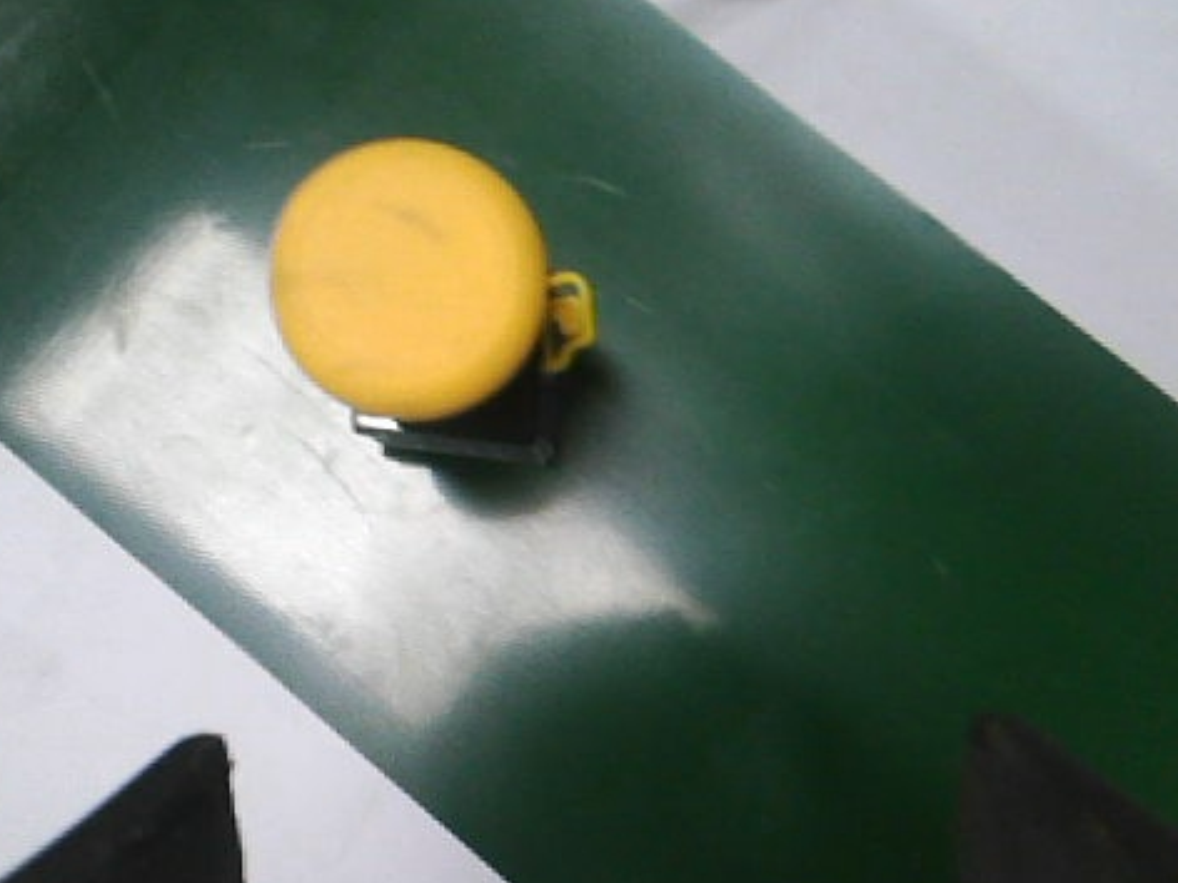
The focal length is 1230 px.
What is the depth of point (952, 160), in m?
0.31
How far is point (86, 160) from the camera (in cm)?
24.1
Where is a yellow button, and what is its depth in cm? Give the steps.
Location: (410, 253)
Endpoints: (409, 140), (409, 420)
Size in the image = 420 - 140 = 280 px
Real size ≈ 3.8 cm
Distance from the camera = focal length × real size / size in the image = 1230 × 3.8 / 280 = 16.7 cm
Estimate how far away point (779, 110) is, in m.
0.24
